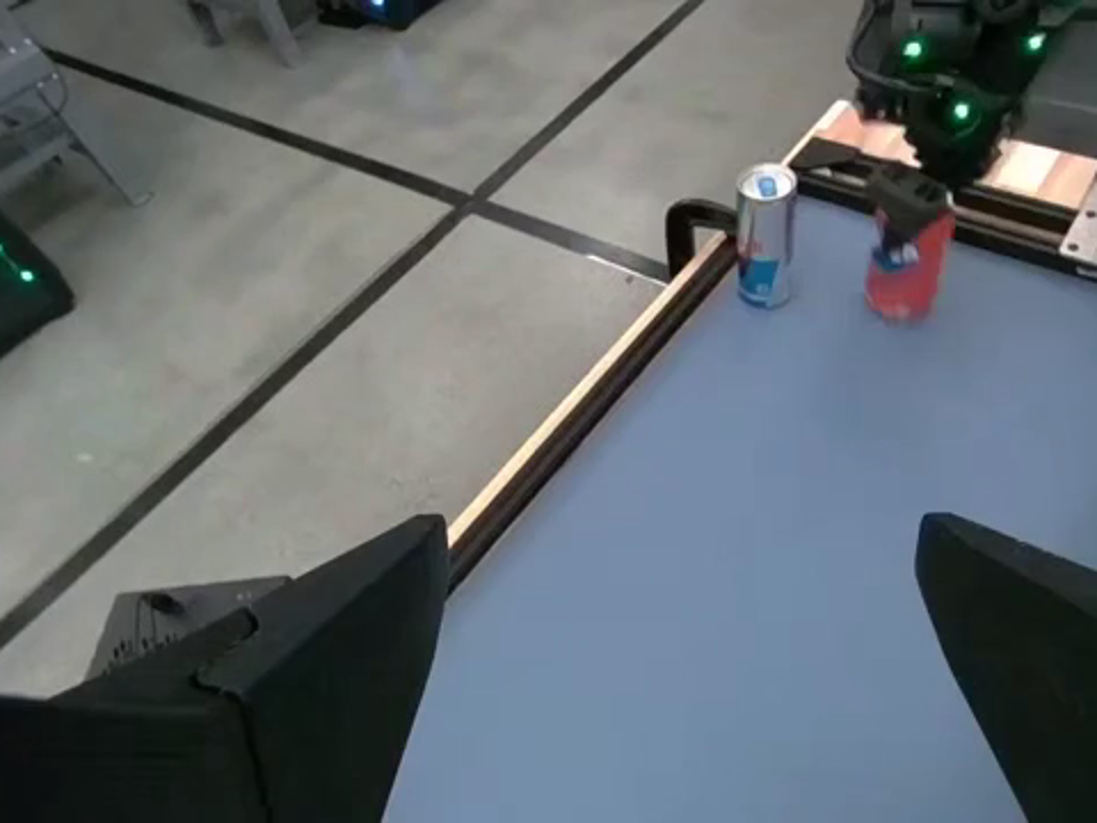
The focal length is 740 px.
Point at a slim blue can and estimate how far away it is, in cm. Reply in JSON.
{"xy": [769, 184], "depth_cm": 66.5}
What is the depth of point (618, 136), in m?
2.514
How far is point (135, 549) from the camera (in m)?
1.717
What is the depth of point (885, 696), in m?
0.508
